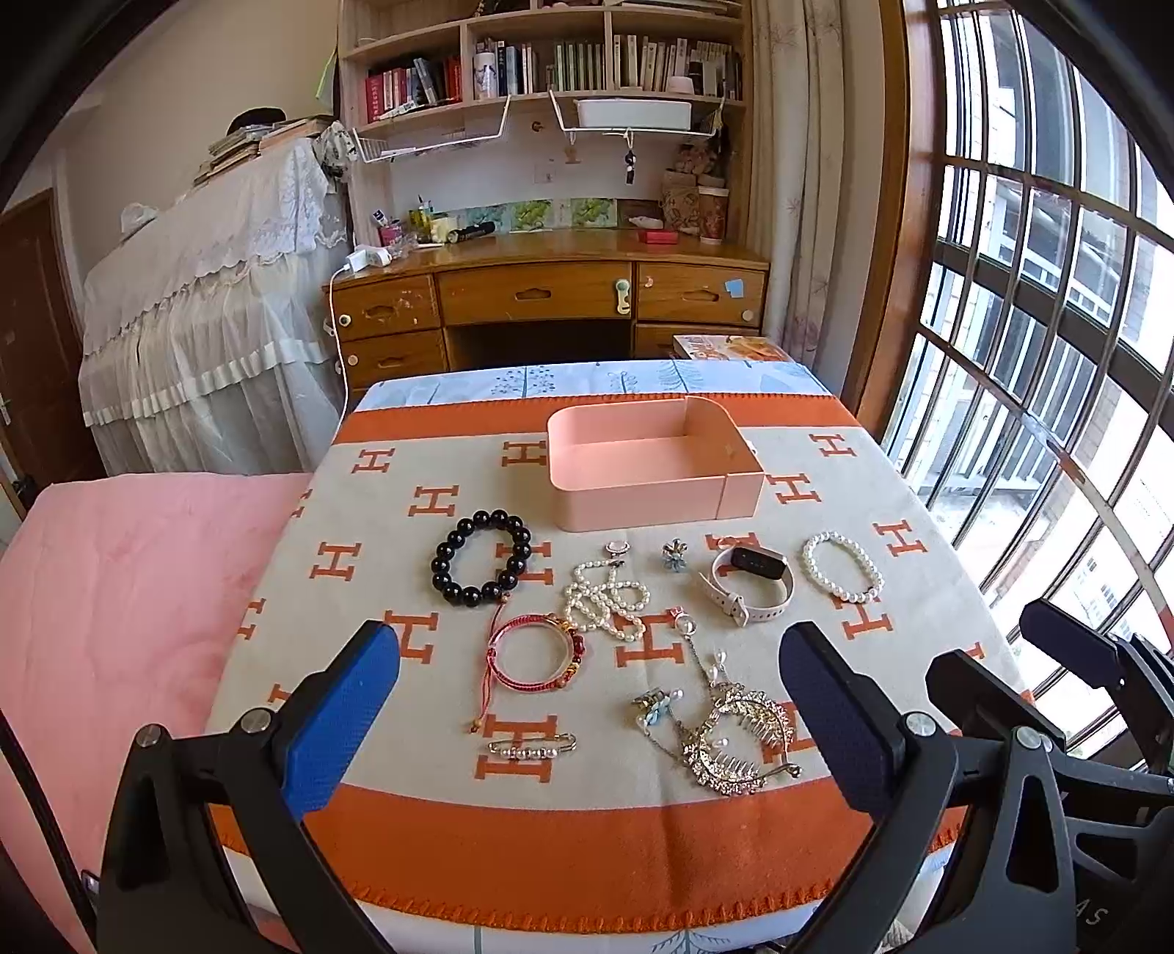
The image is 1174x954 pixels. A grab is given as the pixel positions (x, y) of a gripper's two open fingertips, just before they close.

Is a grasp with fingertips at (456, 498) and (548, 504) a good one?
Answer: No

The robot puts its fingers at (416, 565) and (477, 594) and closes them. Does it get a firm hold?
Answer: No

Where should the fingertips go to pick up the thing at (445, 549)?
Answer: [[434, 551], [539, 556]]

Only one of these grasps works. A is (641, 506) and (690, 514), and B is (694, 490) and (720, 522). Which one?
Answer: B

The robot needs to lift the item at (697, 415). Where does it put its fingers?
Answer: [[531, 459], [573, 454]]

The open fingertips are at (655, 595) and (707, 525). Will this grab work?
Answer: No

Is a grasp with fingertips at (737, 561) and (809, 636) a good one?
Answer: No

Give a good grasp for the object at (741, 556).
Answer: [[697, 568], [802, 608]]

